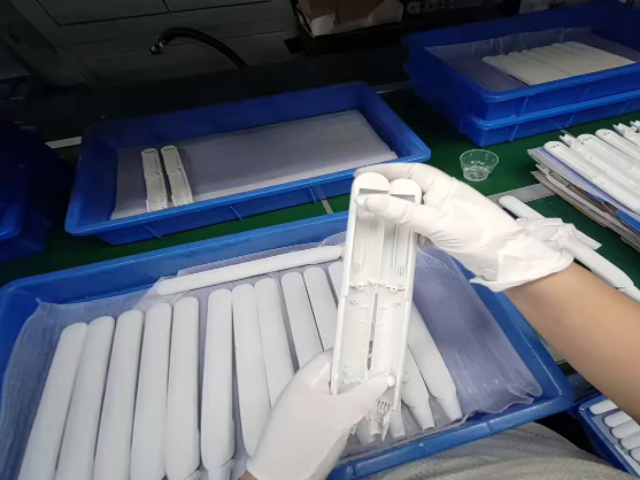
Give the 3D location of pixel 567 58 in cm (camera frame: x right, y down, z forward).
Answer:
(54.0, -53.3, 70.1)

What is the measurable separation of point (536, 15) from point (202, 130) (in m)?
0.884

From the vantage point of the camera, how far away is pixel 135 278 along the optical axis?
569mm

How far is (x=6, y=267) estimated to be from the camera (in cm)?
70.1

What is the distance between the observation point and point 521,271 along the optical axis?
212 millimetres

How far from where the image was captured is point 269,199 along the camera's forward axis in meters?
0.590

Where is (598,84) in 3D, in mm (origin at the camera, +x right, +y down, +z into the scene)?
(498, -373, 560)

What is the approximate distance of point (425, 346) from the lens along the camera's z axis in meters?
0.390

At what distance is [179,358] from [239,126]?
0.617 meters

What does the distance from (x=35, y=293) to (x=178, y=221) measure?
20.2 centimetres

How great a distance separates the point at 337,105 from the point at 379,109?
5.17 inches

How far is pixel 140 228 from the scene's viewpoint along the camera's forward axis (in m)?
0.605

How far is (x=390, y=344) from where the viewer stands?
0.958ft

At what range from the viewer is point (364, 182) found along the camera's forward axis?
0.251 m

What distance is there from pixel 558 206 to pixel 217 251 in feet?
1.772

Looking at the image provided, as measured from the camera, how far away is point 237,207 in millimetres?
598

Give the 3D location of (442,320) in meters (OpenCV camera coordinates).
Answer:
(0.152, 0.134, 0.419)
